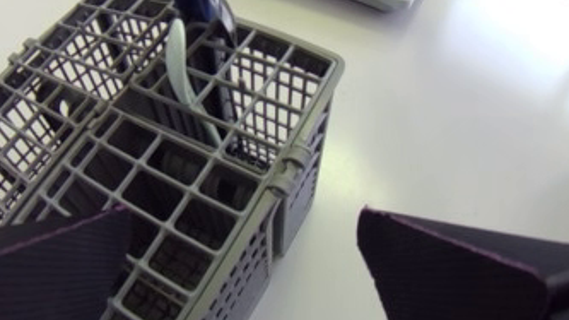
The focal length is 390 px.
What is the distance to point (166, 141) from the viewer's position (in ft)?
0.44

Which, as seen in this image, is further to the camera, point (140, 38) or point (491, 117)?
point (491, 117)

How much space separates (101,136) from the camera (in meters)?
0.14

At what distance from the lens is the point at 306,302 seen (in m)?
0.22

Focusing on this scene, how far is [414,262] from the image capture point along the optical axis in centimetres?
8.1

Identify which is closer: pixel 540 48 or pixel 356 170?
pixel 356 170

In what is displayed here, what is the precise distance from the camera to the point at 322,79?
0.15 metres

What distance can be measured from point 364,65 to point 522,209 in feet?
0.57

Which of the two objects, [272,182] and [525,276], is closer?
[525,276]

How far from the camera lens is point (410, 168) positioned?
26.5 cm

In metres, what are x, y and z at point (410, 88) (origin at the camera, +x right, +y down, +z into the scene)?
(0.106, -0.057, 0.306)

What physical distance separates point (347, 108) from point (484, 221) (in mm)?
133

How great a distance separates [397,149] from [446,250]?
0.702 ft

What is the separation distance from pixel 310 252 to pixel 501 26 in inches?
12.66

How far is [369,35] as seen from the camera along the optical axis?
0.34 metres

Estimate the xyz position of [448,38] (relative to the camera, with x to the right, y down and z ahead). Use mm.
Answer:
(163, -114, 343)

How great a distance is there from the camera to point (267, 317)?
21.2cm
